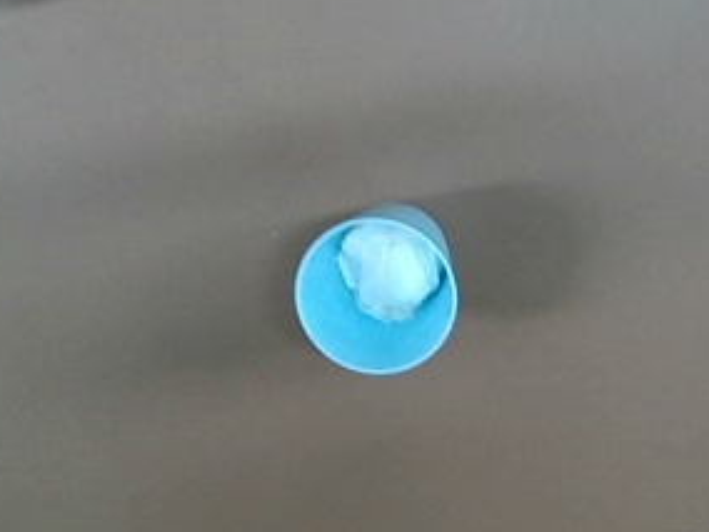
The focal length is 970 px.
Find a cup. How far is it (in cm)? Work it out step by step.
Pixel: (368, 343)
Endpoints: (356, 215), (395, 372)
Size in pixels = sqrt((395 - 356)^2 + (372 - 215)^2) = 162 px
Real size: about 8.6 cm
Depth = focal length * real size / size in pixels = 970 * 8.6 / 162 = 51.5 cm
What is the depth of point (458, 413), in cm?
55.3
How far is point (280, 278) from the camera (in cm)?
54.3
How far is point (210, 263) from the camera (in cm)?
54.4
